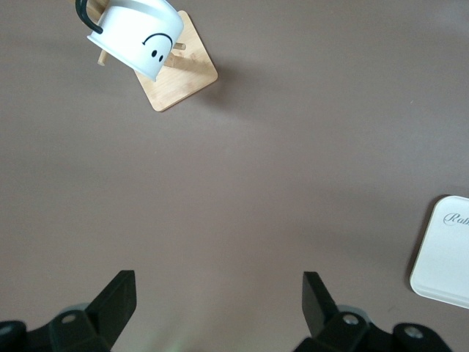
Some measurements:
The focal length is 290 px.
1. You're trying to reach the cup. Move left or right?
Left
2. In the image seen by the wrist camera, must the arm shift upward or downward to aim at the cup?
Up
3. How far should the end effector advance along its axis to be level with the cup? Give it in inches.
7.2 inches
